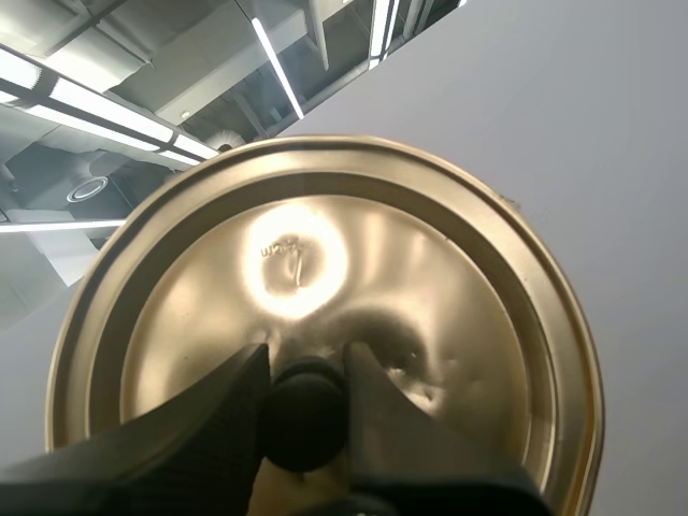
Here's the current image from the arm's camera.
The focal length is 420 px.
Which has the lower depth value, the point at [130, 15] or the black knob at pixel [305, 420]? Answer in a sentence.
Of the point at [130, 15] and the black knob at pixel [305, 420], the shallower in depth is the black knob at pixel [305, 420].
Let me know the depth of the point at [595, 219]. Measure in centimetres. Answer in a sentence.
In this image, the depth of the point at [595, 219] is roughly 36.9 cm.
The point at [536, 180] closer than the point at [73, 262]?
Yes
